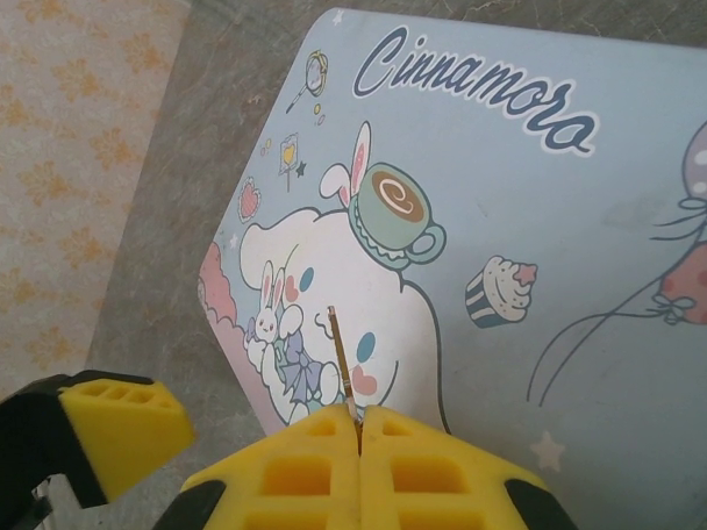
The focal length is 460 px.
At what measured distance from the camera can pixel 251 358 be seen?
153 millimetres

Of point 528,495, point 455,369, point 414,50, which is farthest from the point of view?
point 414,50

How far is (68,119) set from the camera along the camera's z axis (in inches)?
23.55

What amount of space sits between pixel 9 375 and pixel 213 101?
457 mm

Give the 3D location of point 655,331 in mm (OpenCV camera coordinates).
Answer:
(46, 10, 69)

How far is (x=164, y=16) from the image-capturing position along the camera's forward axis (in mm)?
651

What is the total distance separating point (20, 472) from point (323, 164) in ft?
0.633

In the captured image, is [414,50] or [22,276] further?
[22,276]

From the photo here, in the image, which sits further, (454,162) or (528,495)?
(454,162)

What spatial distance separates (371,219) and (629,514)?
0.273ft

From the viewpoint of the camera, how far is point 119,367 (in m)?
0.491

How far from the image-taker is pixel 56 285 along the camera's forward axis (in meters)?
0.617

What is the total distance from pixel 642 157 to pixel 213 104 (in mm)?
453

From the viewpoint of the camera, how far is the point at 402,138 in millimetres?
120

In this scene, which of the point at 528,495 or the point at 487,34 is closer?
the point at 528,495

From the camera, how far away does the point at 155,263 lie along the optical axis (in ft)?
1.574

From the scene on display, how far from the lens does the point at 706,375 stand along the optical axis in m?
0.063

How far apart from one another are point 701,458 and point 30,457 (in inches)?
9.88

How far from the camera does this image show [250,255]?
0.169 m

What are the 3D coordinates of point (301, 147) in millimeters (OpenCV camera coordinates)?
(-18, -41, 159)

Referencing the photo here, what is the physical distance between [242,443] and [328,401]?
18.9 centimetres

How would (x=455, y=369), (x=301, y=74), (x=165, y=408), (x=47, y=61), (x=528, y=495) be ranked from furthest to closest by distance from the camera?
(x=47, y=61)
(x=165, y=408)
(x=301, y=74)
(x=455, y=369)
(x=528, y=495)

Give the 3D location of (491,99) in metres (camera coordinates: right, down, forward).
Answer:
(0.031, -0.038, 0.102)
